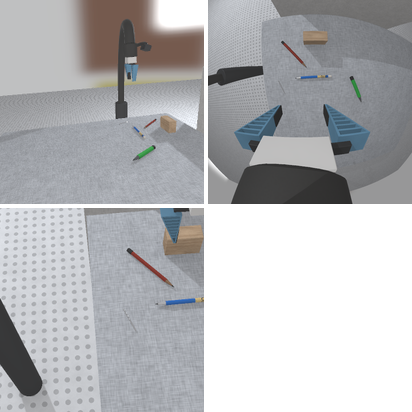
I'd like the distance from the camera to the block at pixel (315, 37). (in millimeters) Answer in a sentence.
That's 263 mm.
At what distance from the camera does the pencil at pixel (293, 53) appear (millimeters)? Tell me briefly.
Estimated at 322 mm.
Please tell me whether the marker at pixel (355, 87) or point (322, 27) is farther from the camera. Answer in a sentence.
The farther one is the marker at pixel (355, 87).
Less than 200 mm between the lens and point (279, 82)? Write 1 for yes and 0 for no.
0
Compute the depth of the pen at pixel (314, 77) in camera coordinates. (in millimeters) Answer in a sentence.
The camera is 356 mm from the pen at pixel (314, 77).
How far is the marker at pixel (355, 87) located from the pencil at pixel (293, 53) (millimeters)? Tell me briefly.
About 286 mm.
